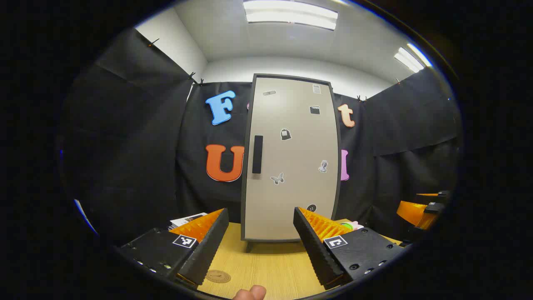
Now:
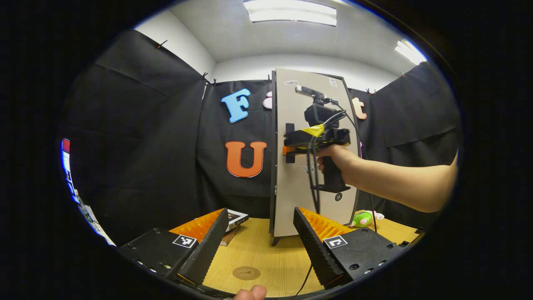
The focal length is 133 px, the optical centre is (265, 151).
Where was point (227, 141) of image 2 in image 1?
[207, 144]
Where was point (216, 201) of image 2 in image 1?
[195, 205]
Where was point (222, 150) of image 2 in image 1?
[202, 153]
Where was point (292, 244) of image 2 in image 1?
[265, 250]
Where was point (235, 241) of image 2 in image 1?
hidden
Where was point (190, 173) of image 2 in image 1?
[169, 174]
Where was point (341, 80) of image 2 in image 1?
[327, 86]
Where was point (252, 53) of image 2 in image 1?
[245, 54]
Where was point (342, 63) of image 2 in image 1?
[335, 68]
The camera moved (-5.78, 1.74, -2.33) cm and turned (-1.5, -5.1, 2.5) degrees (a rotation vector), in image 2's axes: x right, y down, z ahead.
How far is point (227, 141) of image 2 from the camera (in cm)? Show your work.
Match in image 1: (207, 144)
Lens distortion: small
Without the rotation = (207, 144) rotated by (1.5, 5.1, -2.5) degrees = (220, 143)
Disparity in x = 220 - 227 = -7 px, too small to triangulate
Depth by eye ≈ 103.8 cm
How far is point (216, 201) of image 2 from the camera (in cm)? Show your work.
Match in image 1: (195, 205)
Lens distortion: too large to triangulate
Depth by eye ≈ 99.5 cm
